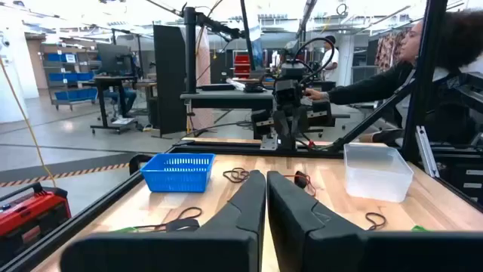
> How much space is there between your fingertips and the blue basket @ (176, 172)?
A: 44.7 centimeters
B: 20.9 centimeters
A
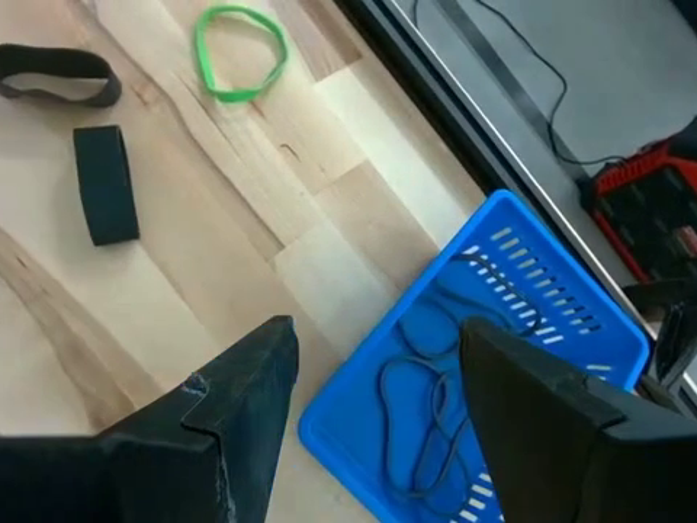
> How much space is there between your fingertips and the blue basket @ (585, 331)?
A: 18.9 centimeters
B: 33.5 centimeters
A
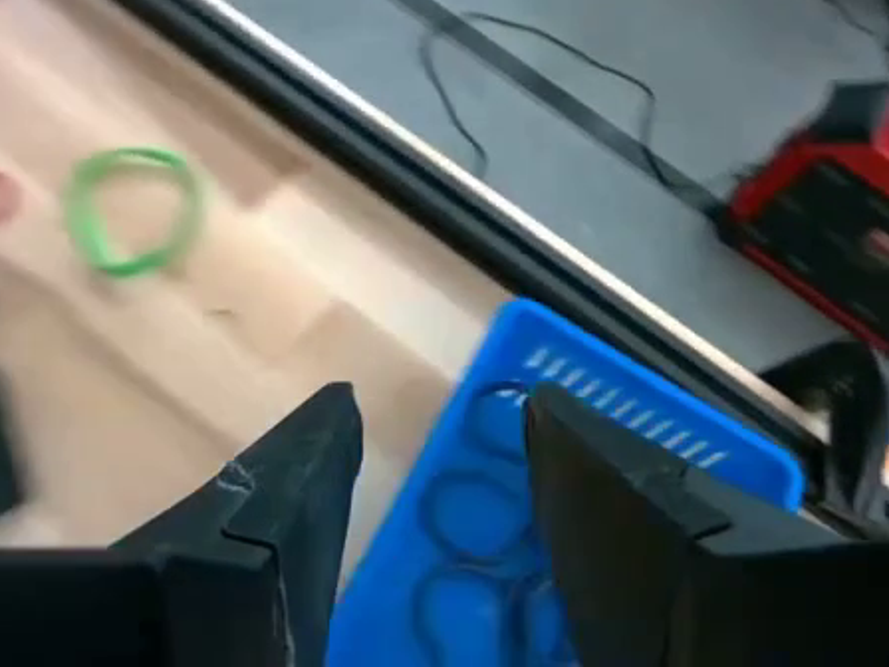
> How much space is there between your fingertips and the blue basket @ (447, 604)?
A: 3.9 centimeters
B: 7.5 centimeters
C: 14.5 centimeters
C
